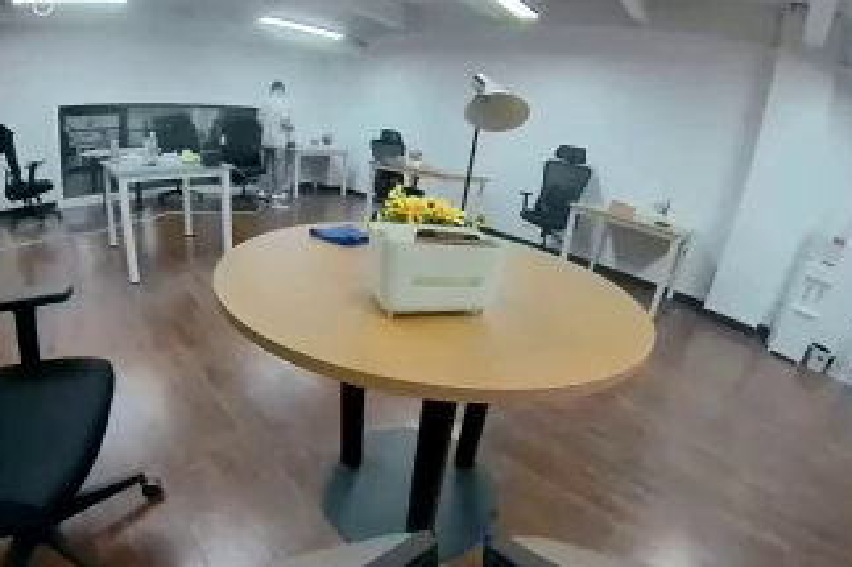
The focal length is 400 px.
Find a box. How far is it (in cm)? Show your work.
Location: (433, 270)
Opposite edges: (375, 267), (499, 267)
Apparent size = 499 - 375 = 124 px
Physical size ≈ 19.7 cm
Distance from the camera = focal length * physical size / apparent size = 400 * 19.7 / 124 = 63.5 cm
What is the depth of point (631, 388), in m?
2.03
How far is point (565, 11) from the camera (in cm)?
342.0
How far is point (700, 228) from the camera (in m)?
3.29
